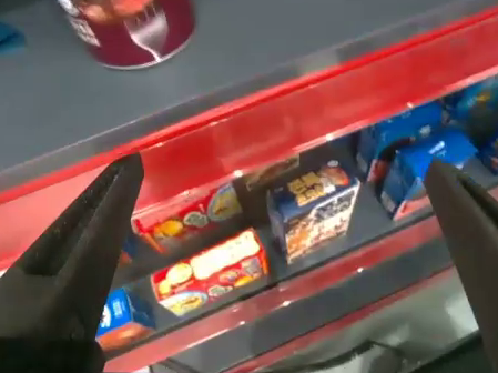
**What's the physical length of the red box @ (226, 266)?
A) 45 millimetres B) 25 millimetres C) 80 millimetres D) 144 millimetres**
D) 144 millimetres

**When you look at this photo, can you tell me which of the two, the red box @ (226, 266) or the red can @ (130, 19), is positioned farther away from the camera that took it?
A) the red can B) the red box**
B) the red box

